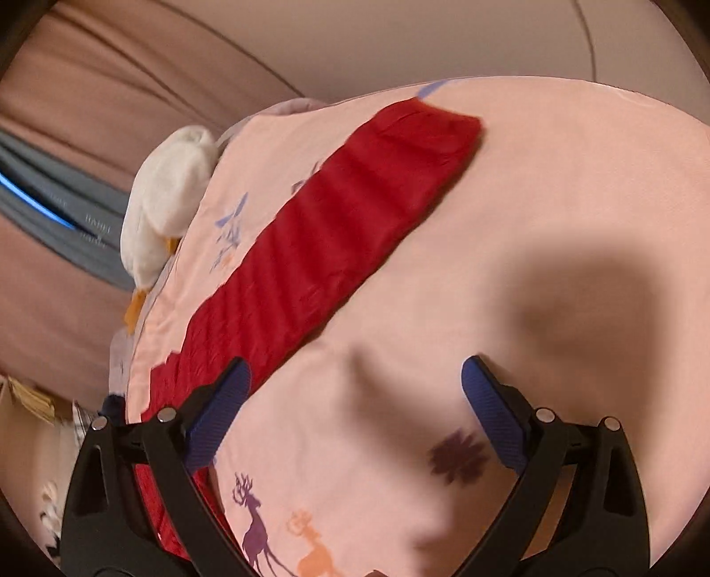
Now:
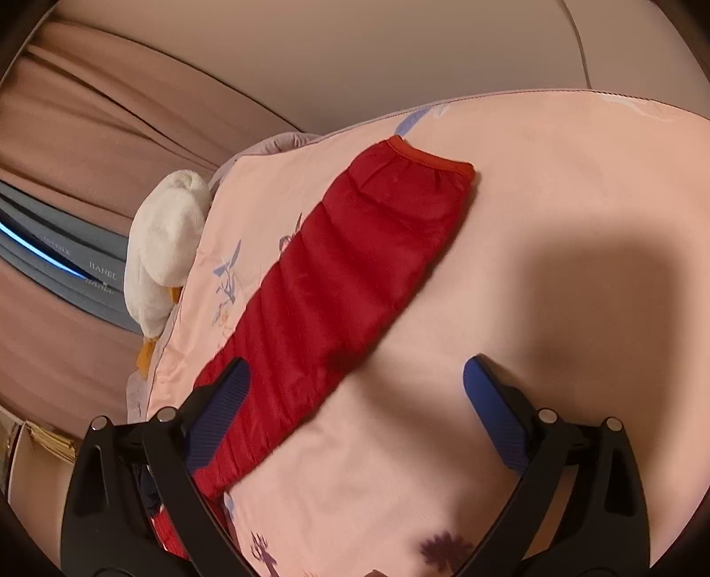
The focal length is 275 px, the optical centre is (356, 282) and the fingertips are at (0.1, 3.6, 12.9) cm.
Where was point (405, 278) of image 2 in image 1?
[420, 196]
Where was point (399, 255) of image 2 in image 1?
[415, 178]
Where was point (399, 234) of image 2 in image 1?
[417, 163]
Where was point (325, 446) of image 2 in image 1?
[327, 362]
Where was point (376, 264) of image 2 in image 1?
[398, 187]
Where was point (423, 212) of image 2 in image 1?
[439, 146]
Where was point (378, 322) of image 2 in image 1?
[392, 232]
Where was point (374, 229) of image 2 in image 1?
[397, 161]
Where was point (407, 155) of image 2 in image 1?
[426, 110]
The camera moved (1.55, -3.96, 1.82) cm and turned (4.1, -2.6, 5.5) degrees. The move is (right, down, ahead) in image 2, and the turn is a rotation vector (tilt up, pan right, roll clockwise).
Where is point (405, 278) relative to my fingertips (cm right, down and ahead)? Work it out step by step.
Match in image 1: (420, 196)
Lens distortion: too large to triangulate
Depth by eye: about 13.5 cm
Right of the camera = (x - centre x) * depth / focal length = (405 - 356) * 13.5 / 275 = 2.4 cm
Down from the camera = (y - centre y) * depth / focal length = (278 - 282) * 13.5 / 275 = -0.2 cm
Offset = (right, down, depth) - fingertips = (2.4, -0.2, 13.5) - (0.1, 3.6, 12.9) = (2.3, -3.8, 0.6) cm
Would closing now pinch that exact spot? no
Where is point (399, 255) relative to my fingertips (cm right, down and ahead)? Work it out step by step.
Match in image 1: (415, 178)
Lens distortion: too large to triangulate
Depth by eye: about 14.0 cm
Right of the camera = (x - centre x) * depth / focal length = (399 - 356) * 14.0 / 275 = 2.2 cm
Down from the camera = (y - centre y) * depth / focal length = (255 - 282) * 14.0 / 275 = -1.4 cm
Offset = (right, down, depth) - fingertips = (2.2, -1.4, 14.0) - (0.1, 3.6, 12.9) = (2.1, -5.0, 1.1) cm
Would closing now pinch that exact spot? no
